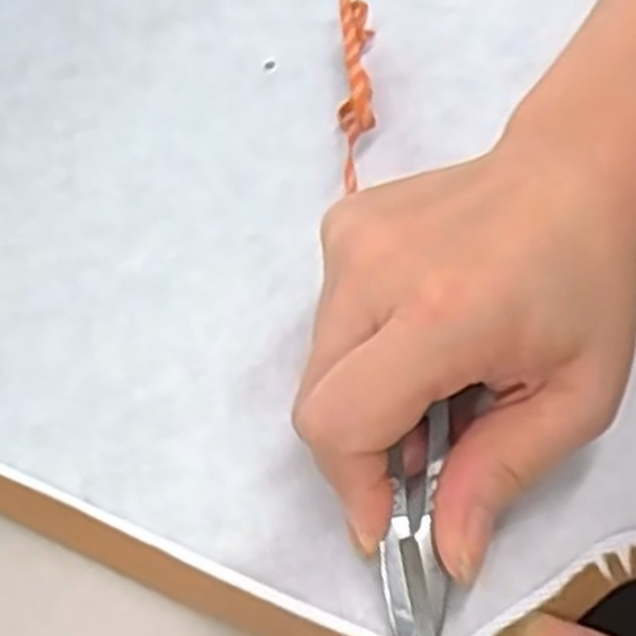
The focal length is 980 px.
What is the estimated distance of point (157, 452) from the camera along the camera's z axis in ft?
0.90

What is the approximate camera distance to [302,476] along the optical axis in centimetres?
26.7

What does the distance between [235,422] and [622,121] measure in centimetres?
13.3

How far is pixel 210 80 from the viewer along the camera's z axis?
14.50 inches

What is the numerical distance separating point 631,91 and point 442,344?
9.9 centimetres

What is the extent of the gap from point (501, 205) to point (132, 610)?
138mm

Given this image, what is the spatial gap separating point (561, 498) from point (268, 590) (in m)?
0.08

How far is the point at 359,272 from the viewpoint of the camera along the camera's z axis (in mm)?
239

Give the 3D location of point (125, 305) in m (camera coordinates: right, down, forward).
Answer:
(-0.061, -0.004, 0.306)

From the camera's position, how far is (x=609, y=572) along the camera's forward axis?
0.828ft

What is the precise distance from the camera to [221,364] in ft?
0.94

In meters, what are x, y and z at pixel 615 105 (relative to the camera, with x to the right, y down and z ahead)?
(0.080, -0.058, 0.266)

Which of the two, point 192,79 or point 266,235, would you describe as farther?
point 192,79

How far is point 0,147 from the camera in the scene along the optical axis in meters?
0.34

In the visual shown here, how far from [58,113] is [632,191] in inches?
7.90

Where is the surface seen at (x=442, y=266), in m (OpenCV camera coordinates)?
(0.029, -0.012, 0.229)

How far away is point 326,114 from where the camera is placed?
0.35 meters

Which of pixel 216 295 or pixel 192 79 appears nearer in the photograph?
pixel 216 295

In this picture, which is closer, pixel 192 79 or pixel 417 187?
pixel 417 187

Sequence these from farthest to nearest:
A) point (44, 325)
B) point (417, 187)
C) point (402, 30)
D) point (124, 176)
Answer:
1. point (402, 30)
2. point (124, 176)
3. point (44, 325)
4. point (417, 187)

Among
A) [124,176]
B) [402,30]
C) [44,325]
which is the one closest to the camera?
[44,325]

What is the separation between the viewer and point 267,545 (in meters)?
0.26

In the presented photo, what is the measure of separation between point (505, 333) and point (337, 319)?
0.04 metres
